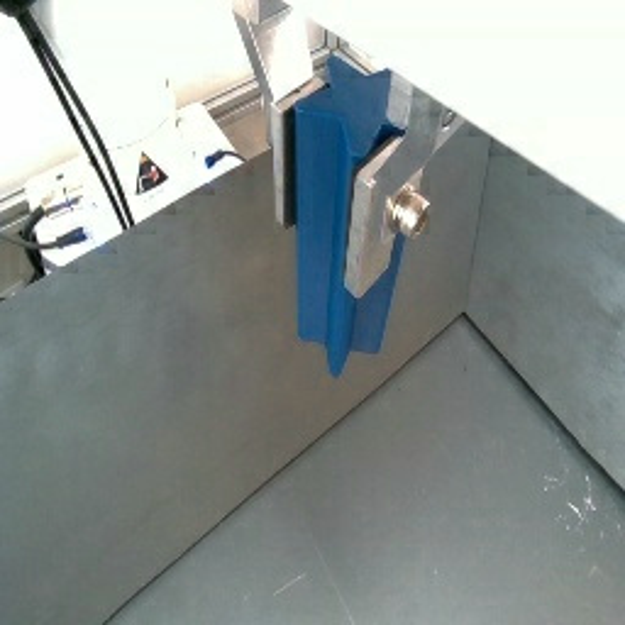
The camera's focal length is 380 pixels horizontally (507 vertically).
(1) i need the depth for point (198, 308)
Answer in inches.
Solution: 12.8in
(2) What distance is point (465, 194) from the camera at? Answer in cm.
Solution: 41.8cm
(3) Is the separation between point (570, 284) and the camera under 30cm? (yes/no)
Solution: No
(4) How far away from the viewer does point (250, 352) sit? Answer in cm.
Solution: 34.6cm
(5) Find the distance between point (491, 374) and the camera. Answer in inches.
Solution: 16.2in
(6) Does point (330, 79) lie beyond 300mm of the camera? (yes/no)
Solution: No
